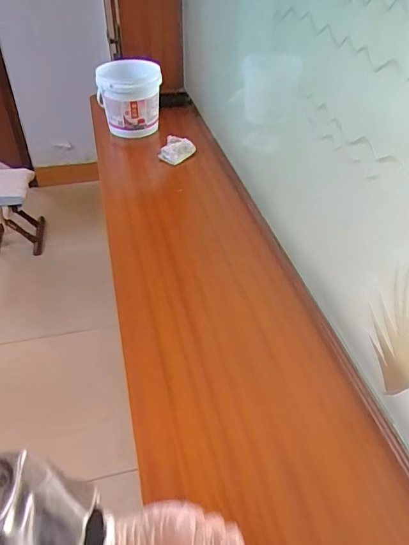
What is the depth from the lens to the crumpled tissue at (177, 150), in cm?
111.4
